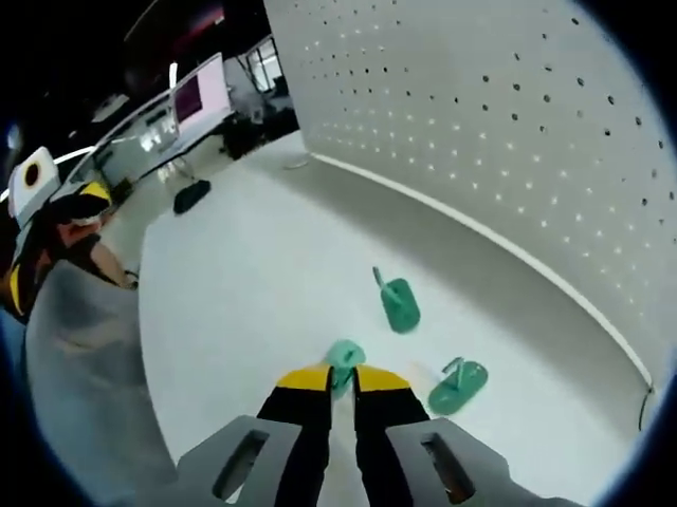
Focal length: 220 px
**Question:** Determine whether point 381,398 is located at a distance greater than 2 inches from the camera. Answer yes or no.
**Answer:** yes

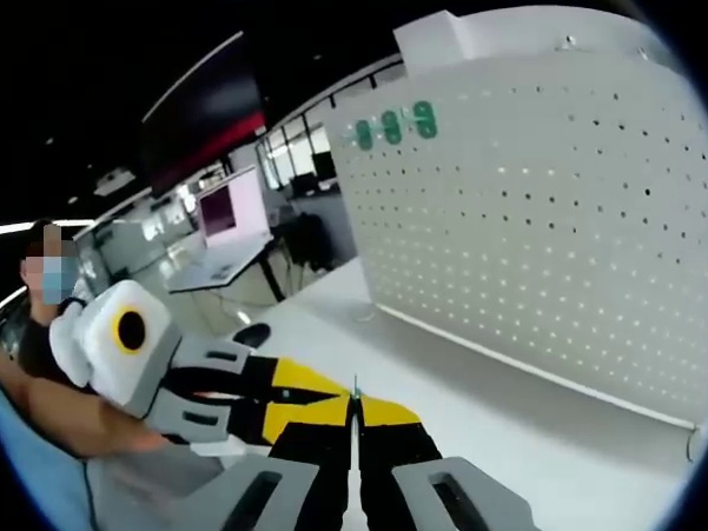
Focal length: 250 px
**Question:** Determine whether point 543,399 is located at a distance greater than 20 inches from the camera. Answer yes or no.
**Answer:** no

